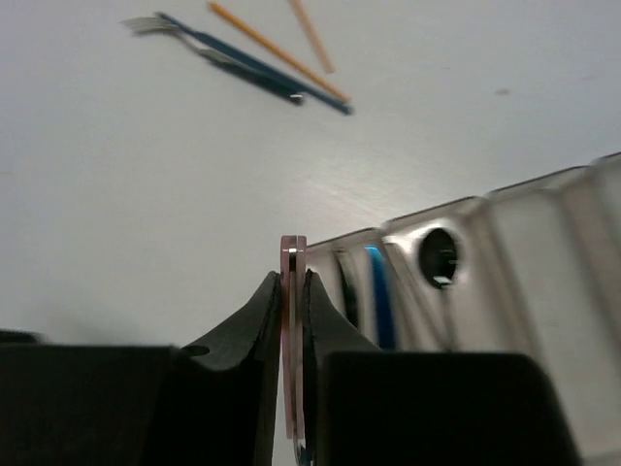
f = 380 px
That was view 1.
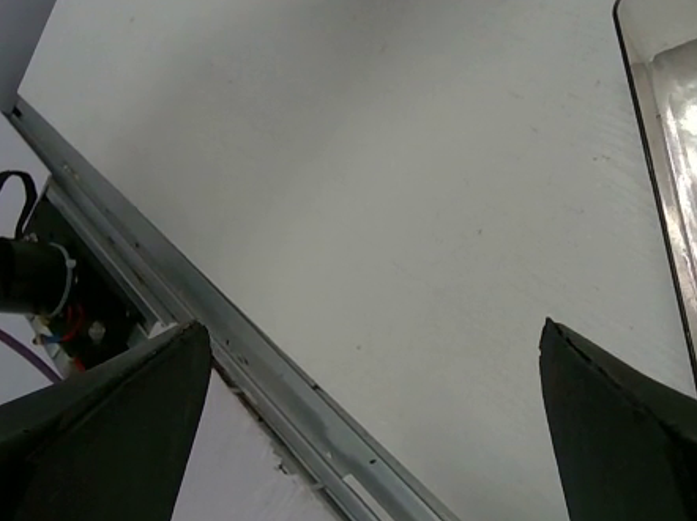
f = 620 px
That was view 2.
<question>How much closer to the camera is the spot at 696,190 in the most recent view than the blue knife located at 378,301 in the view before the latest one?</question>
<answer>6.9 cm.</answer>
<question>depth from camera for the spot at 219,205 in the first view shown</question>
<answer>About 37.8 cm.</answer>
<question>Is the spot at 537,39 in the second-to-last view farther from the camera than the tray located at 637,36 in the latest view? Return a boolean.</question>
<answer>True</answer>
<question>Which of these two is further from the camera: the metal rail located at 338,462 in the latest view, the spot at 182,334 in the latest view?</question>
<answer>The metal rail located at 338,462 in the latest view.</answer>
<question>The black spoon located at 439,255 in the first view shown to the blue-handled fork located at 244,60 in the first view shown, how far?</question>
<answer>About 27.4 cm.</answer>
